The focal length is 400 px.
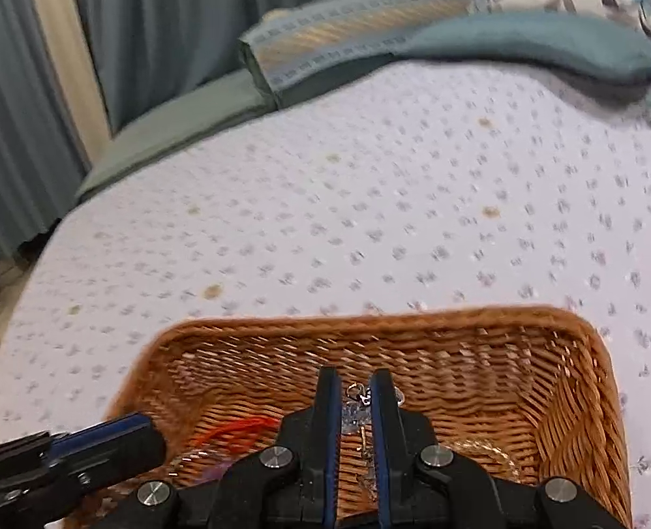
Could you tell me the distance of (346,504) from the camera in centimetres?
17.8

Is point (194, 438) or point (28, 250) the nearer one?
point (194, 438)

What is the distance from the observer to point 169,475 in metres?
0.231

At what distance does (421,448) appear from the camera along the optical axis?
3.17 inches

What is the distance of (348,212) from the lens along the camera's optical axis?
0.438m

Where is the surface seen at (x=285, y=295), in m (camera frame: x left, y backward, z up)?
(0.036, -0.360, -0.027)

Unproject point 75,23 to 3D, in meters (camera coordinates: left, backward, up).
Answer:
(1.256, -1.425, 1.188)

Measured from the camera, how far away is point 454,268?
1.052 ft

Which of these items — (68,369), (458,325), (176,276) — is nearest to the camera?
(458,325)

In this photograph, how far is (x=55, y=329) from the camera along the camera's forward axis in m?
0.437

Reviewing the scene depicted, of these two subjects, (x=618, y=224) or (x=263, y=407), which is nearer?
(x=263, y=407)

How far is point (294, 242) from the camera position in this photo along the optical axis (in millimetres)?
422

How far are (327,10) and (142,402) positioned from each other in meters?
1.017

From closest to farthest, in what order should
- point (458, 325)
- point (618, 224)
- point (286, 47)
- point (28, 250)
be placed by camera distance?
point (458, 325), point (618, 224), point (286, 47), point (28, 250)

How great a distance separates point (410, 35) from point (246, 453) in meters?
1.056

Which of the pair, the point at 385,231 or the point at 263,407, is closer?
the point at 263,407

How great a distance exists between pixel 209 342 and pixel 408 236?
0.680 feet

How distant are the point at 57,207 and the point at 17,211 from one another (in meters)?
0.277

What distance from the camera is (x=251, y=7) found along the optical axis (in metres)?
1.803

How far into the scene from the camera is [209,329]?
0.873 feet

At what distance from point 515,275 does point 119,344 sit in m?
0.384

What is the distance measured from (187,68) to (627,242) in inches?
85.14

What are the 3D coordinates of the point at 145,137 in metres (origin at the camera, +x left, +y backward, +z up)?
(0.664, -1.312, 0.462)
